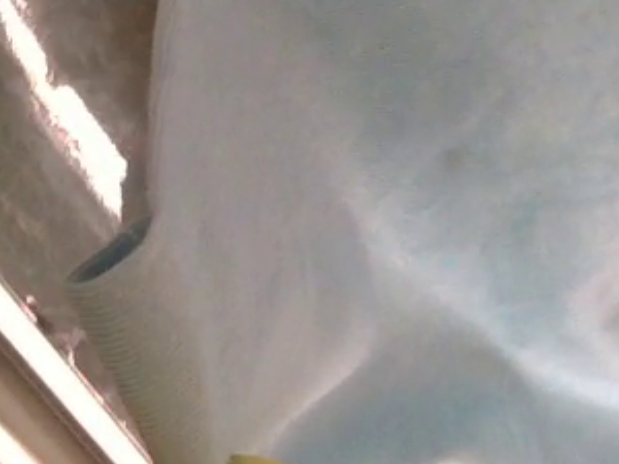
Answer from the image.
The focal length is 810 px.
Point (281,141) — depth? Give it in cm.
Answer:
12.1 cm.
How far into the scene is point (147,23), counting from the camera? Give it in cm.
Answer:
11.9 cm.
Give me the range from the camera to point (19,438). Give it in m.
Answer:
0.161 m.
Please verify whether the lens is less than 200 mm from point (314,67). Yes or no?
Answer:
Yes.
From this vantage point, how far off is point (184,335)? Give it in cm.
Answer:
8.0 cm.
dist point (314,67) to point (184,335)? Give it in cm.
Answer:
5.5 cm.
